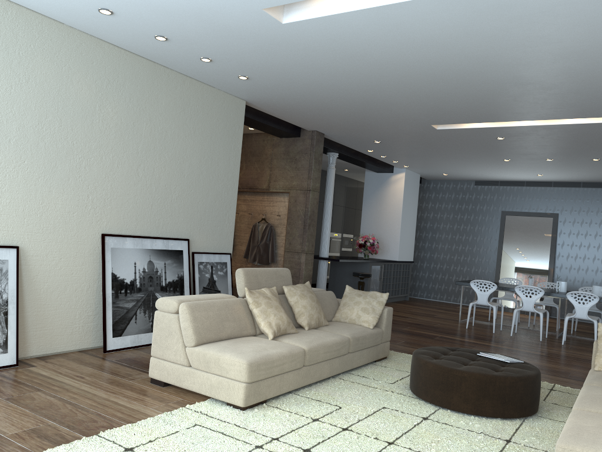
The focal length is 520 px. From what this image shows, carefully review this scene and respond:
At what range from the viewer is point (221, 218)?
21.6 ft

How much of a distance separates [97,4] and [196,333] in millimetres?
2745

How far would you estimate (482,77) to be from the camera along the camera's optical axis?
202 inches

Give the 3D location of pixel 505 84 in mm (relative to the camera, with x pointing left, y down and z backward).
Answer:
(-2074, -1435, -5293)

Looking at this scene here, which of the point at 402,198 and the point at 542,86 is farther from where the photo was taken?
the point at 402,198

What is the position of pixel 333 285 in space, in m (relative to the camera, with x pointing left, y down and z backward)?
(-0.67, 1.24, -10.87)

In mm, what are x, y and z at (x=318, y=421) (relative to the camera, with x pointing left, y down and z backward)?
(-123, 1345, -3588)

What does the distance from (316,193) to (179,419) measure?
216 inches

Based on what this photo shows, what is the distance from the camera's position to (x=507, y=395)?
3.97m

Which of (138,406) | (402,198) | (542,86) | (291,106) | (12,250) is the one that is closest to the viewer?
(138,406)

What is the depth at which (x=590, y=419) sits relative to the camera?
9.68 feet

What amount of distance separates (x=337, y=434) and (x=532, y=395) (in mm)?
1717

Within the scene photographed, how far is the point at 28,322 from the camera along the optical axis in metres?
4.58

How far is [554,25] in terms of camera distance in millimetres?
3863

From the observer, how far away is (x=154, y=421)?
131 inches

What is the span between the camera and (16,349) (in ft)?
14.2

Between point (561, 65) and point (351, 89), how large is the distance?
2.17m

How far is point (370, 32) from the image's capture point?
14.0ft

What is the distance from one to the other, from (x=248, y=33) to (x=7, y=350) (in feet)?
11.0

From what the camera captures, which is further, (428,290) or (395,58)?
(428,290)

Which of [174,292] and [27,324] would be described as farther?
[174,292]

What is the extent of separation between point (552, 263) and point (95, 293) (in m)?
9.80

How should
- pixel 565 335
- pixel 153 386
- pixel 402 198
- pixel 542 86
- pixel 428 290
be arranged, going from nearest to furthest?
pixel 153 386, pixel 542 86, pixel 565 335, pixel 402 198, pixel 428 290
